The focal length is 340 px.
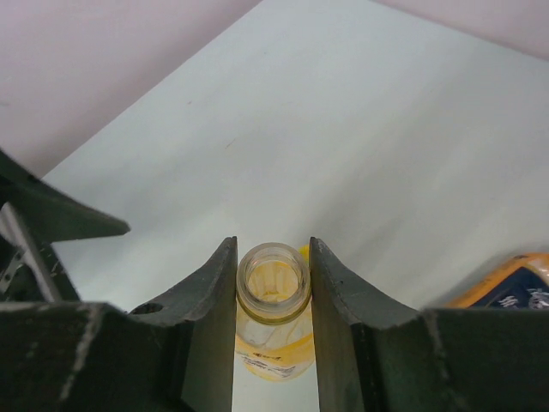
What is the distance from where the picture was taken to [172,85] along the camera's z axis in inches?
25.34

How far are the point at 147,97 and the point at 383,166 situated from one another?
0.465 meters

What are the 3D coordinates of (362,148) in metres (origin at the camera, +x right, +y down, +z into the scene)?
(0.119, -0.084, 0.475)

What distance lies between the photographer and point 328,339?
89mm

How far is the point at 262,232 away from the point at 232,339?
0.341 meters

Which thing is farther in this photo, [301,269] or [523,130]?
[523,130]

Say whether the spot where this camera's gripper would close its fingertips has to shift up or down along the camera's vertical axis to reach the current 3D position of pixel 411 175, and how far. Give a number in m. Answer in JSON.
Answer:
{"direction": "up", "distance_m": 0.060}

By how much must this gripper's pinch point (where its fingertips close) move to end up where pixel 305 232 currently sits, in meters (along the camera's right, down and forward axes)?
(0.037, 0.014, 0.288)

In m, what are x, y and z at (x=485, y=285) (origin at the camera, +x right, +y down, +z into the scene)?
(0.198, 0.074, 0.318)

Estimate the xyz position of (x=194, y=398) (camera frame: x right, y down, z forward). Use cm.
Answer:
(-1.8, 4.1, 7.2)

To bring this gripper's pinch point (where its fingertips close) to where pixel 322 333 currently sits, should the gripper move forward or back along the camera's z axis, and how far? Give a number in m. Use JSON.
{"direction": "back", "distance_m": 0.049}

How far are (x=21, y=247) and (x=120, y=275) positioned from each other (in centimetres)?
21.5

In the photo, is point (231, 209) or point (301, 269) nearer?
point (301, 269)

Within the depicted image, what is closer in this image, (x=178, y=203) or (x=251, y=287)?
(x=251, y=287)

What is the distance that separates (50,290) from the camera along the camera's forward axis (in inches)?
10.69

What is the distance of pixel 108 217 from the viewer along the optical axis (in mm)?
286

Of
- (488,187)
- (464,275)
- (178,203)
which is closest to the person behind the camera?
(464,275)

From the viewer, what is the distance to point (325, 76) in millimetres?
558

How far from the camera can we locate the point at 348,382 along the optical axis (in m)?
0.068

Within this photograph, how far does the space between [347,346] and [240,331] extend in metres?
0.099

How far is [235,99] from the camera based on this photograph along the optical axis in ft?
1.912

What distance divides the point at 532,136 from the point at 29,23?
0.745m

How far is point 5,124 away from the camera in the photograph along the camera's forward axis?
57.4cm

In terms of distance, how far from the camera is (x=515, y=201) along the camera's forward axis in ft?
1.284

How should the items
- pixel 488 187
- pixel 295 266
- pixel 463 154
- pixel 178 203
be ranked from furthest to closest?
pixel 178 203, pixel 463 154, pixel 488 187, pixel 295 266

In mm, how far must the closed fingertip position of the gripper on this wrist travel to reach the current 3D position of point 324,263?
43

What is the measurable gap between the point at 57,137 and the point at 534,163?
783mm
